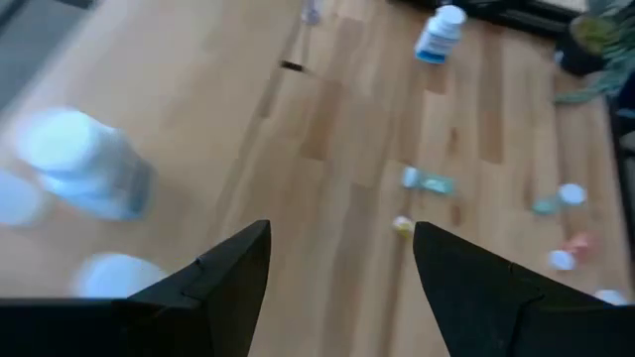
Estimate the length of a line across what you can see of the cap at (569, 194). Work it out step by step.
Actual span ≈ 3.3 cm
Edge pixels: (559, 194), (585, 194)
Span in pixels = 585 - 559 = 26 px
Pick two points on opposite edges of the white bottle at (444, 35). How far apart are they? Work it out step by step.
Actual span ≈ 5.4 cm
Edge pixels: (426, 26), (457, 42)
Span in pixels = sqrt((457 - 426)^2 + (42 - 26)^2) = 35 px
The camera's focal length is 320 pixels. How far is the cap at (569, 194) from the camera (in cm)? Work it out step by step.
Depth = focal length * actual span / span in pixels = 320 * 3.3 / 26 = 40.6 cm
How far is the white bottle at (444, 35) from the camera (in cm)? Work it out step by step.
Depth = focal length * actual span / span in pixels = 320 * 5.4 / 35 = 49.4 cm
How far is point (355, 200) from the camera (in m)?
0.433
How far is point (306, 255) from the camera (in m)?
0.398
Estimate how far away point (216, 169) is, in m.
0.271
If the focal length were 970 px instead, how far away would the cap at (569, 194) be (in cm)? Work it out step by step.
Depth = focal length * actual span / span in pixels = 970 * 3.3 / 26 = 123.1 cm
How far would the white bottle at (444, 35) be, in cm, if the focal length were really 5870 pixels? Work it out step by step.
Depth = focal length * actual span / span in pixels = 5870 * 5.4 / 35 = 905.7 cm
